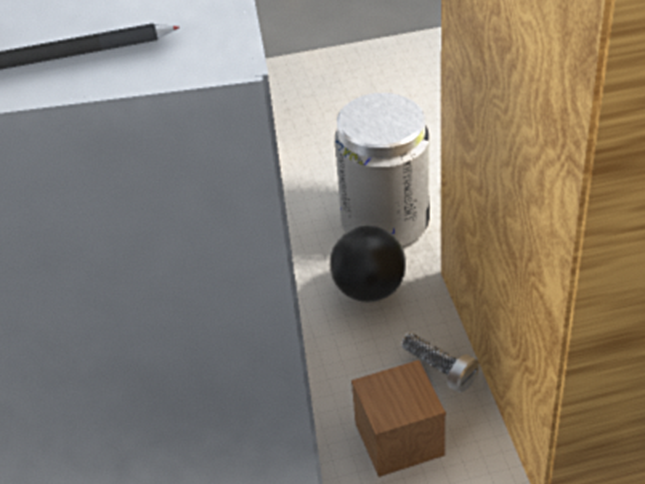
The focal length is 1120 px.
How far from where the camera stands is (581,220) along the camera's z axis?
0.615m

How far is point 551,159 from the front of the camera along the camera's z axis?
25.15 inches

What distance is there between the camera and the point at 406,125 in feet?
3.159

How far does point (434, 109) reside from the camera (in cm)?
117.8

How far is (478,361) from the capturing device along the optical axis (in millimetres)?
921

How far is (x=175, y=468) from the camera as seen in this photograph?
0.709 m

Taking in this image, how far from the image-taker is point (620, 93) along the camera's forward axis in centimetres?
55.4

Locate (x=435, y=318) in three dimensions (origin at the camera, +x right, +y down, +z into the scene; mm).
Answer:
(98, 66, 963)

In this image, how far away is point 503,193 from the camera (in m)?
0.751

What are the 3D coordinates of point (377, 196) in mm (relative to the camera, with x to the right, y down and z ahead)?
(49, -40, 980)

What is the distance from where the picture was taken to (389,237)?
0.953 metres
